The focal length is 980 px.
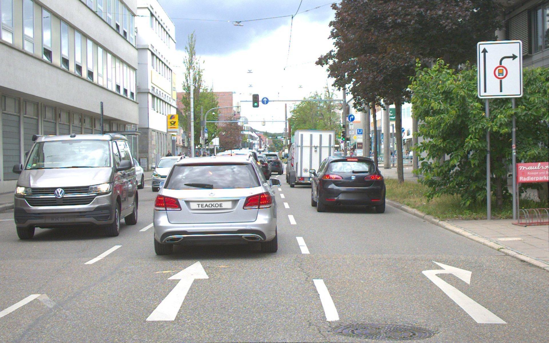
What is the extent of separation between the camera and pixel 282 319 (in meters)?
8.85

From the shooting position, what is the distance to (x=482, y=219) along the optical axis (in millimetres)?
20669

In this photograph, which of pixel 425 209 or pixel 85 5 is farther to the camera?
pixel 85 5

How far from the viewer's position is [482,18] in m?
27.2

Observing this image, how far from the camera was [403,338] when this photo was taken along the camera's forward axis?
8156 mm

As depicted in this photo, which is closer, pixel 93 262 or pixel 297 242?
pixel 93 262

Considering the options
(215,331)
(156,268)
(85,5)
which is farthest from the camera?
(85,5)

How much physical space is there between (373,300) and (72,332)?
324 cm

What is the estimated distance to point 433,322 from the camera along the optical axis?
8.79m

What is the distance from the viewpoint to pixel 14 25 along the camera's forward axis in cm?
3633

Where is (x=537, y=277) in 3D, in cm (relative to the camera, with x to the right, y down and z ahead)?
(327, 134, 1212)

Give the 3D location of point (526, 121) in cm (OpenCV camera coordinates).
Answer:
(538, -98, 2076)

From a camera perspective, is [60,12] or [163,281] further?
[60,12]

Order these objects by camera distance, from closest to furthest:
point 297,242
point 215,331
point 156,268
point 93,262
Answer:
point 215,331, point 156,268, point 93,262, point 297,242

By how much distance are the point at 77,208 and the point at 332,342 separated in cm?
1091

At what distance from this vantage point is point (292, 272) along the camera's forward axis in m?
12.5

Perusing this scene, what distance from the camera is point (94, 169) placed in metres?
18.5

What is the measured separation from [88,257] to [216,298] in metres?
5.17

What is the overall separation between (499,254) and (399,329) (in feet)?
22.5

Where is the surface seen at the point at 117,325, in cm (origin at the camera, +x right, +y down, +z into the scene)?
(-138, 139, 872)

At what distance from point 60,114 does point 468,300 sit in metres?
39.6

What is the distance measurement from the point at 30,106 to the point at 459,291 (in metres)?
33.4

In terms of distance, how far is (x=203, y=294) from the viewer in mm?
10485
